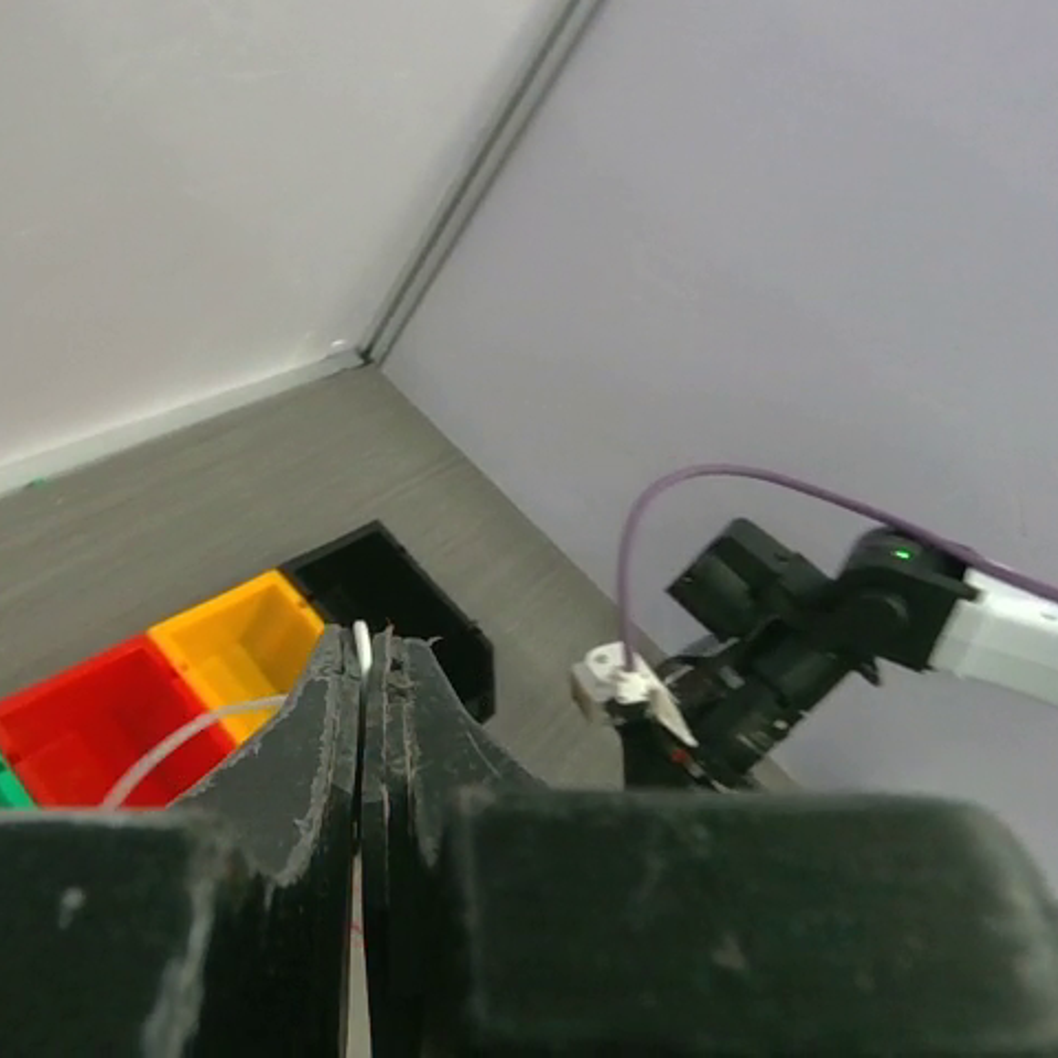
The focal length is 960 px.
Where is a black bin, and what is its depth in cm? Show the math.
Pixel: (358, 578)
Edges: (328, 544), (489, 717)
Size in pixels = sqrt((489 - 328)^2 + (717 - 544)^2) = 236 px
Physical size ≈ 18.9 cm
Depth = focal length * physical size / size in pixels = 960 * 18.9 / 236 = 76.9 cm
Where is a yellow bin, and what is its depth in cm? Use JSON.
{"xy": [234, 644], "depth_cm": 73.2}
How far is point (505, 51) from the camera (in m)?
0.852
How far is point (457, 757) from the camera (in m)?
0.093
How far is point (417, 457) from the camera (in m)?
1.009
